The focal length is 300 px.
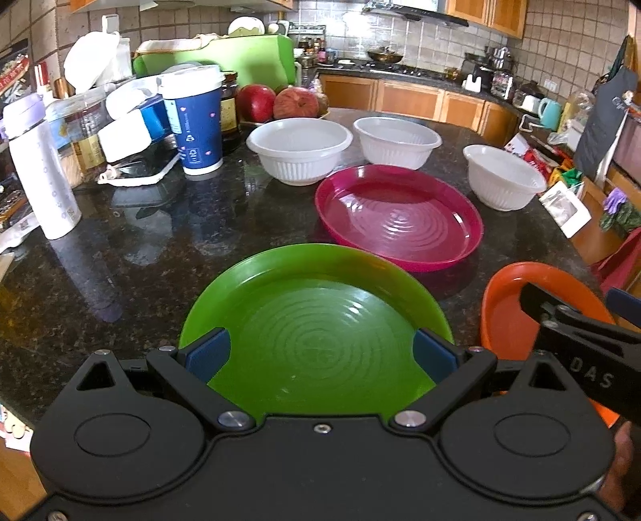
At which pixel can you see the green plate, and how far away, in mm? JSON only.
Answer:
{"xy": [317, 321], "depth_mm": 221}

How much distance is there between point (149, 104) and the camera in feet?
1.09

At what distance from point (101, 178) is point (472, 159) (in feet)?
1.69

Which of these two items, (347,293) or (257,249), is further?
(257,249)

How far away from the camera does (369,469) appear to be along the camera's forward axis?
0.148 feet

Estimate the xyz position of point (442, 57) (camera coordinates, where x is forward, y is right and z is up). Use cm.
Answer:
(236.6, 121.4, 209.6)

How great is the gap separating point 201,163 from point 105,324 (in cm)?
25.9

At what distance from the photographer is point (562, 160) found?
1.42 m

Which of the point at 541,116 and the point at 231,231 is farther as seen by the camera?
the point at 541,116

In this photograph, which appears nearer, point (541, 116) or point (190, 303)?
point (190, 303)

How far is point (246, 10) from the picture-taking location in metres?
1.58

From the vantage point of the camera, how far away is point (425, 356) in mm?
120

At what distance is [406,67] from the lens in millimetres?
2390

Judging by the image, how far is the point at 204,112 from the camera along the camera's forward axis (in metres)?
0.33

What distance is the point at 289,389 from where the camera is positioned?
18.3 centimetres

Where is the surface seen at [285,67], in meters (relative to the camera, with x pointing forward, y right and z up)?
(0.579, -0.090, 0.444)

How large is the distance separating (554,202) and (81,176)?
6.259 ft

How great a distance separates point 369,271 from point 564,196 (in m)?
1.64
